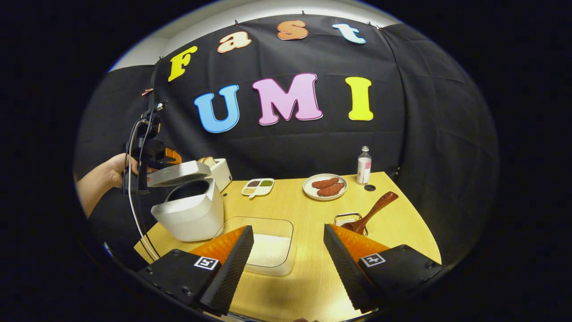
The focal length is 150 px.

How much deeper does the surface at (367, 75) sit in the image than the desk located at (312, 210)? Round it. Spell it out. nine centimetres
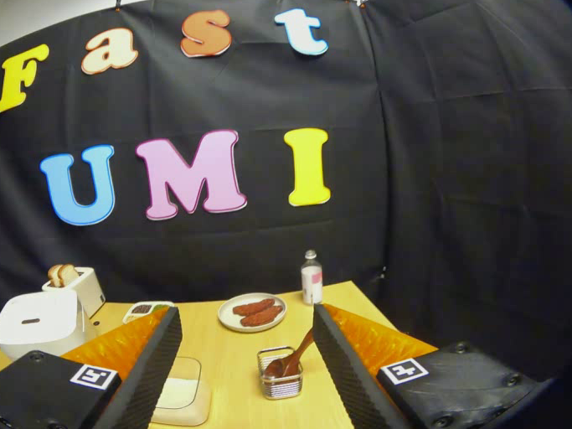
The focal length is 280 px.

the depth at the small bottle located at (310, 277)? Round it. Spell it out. seventy-six centimetres
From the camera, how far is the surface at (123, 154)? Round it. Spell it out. seventy-eight centimetres
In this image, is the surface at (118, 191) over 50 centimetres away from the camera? yes
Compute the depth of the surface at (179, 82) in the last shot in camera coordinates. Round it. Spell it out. seventy-nine centimetres
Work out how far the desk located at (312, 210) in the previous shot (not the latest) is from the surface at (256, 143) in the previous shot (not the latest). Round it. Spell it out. fifty-four centimetres
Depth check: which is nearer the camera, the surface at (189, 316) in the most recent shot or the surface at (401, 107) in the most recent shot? the surface at (189, 316) in the most recent shot
